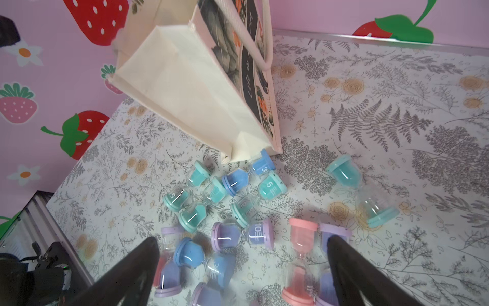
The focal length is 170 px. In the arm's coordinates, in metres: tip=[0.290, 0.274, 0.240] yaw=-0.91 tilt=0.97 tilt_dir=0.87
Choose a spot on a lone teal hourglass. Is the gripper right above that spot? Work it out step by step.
Lone teal hourglass: at (362, 191)
Going straight down, the gripper lands at: (279, 245)
Offset right in the image ≈ 0.142 m
Offset up in the image ≈ 0.076 m
Image right, in the arm's axes = (cos(yaw), sin(yaw)) = (cos(-0.91), sin(-0.91)) = (0.614, -0.790)
Image up, in the arm's axes = (-sin(yaw), cos(yaw)) = (0.790, 0.614)
Move = offset right × image right + offset up × image up = 0.142 × (0.614, -0.790) + 0.076 × (0.790, 0.614) = (0.147, -0.066) m
Goal = tip + move = (0.290, 0.274) + (0.147, -0.066) = (0.437, 0.208) m
Distance to move = √(0.147² + (-0.066)²) = 0.161 m
Lined up (within 0.02 m)? 0.161 ≥ 0.02, so no
